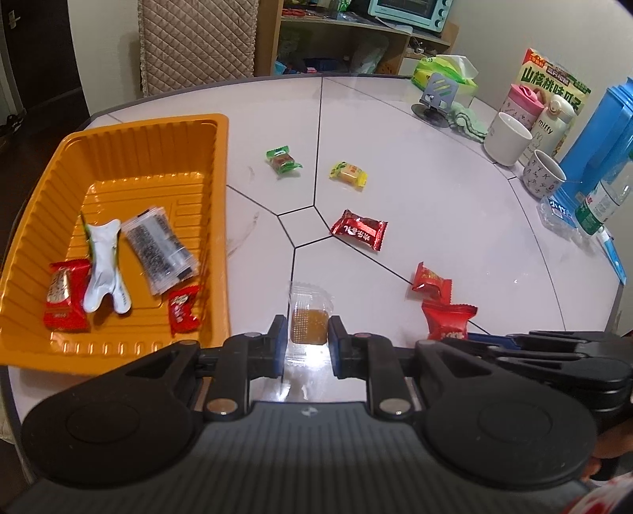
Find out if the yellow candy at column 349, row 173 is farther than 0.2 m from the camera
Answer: Yes
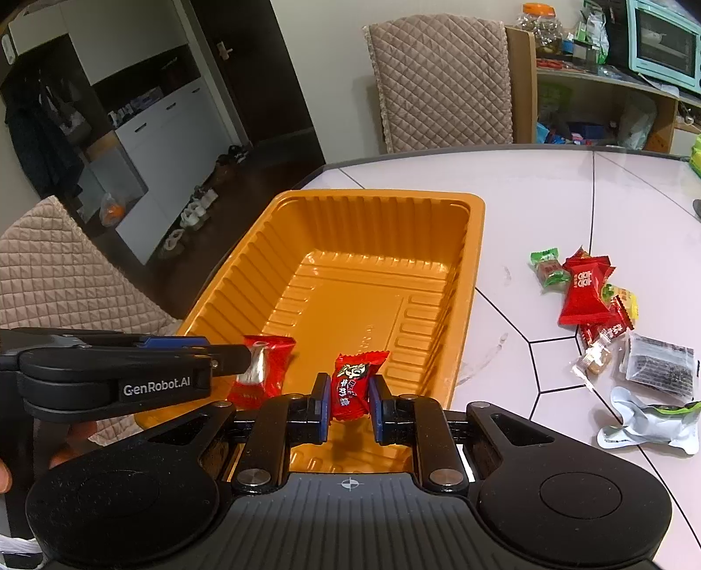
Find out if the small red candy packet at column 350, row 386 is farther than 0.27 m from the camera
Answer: No
